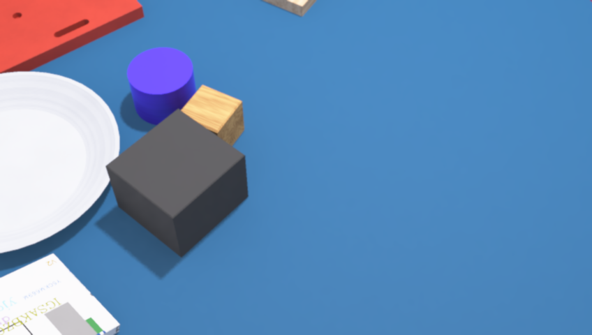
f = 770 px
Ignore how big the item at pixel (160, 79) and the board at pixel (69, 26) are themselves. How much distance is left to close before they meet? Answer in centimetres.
approx. 8.2 centimetres
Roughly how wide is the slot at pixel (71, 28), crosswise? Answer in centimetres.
approx. 0.8 centimetres
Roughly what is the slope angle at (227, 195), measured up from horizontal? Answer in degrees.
approx. 90°
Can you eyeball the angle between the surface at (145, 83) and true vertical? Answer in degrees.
approx. 90°
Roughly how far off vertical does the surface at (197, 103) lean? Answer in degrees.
approx. 90°
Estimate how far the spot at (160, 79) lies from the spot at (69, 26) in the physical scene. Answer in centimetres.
approx. 14.1 centimetres
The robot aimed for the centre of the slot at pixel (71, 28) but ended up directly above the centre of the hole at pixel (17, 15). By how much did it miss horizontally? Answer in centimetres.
approx. 5.8 centimetres
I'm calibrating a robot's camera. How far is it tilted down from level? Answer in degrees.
approx. 53°
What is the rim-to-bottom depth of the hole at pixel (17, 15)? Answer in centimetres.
approx. 0.6 centimetres
